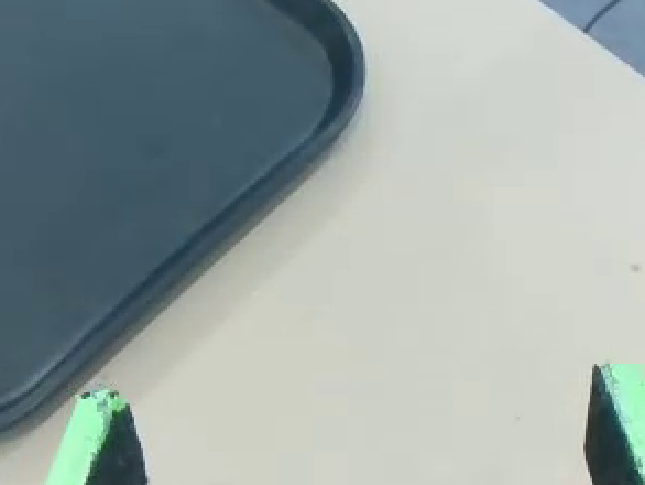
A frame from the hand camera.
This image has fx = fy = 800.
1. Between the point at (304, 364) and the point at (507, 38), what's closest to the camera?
The point at (304, 364).
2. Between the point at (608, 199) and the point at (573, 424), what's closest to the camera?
The point at (573, 424).
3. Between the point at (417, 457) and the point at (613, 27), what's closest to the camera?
The point at (417, 457).
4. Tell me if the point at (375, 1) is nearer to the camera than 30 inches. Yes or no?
Yes.
